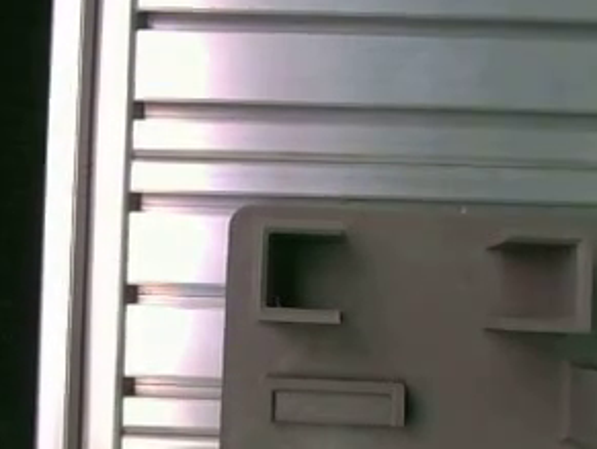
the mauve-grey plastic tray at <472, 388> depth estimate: 33 cm
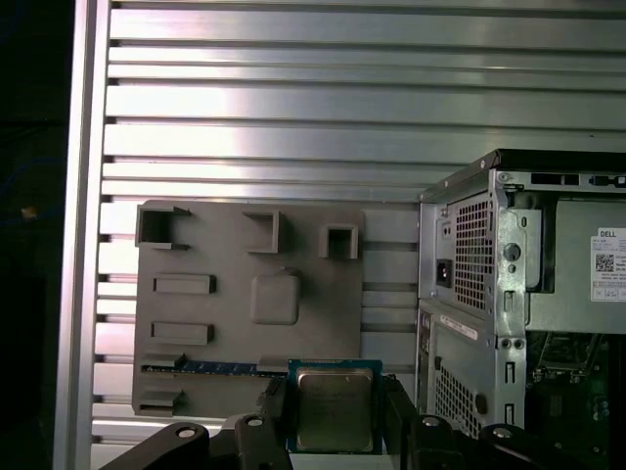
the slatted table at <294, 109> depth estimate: 39 cm
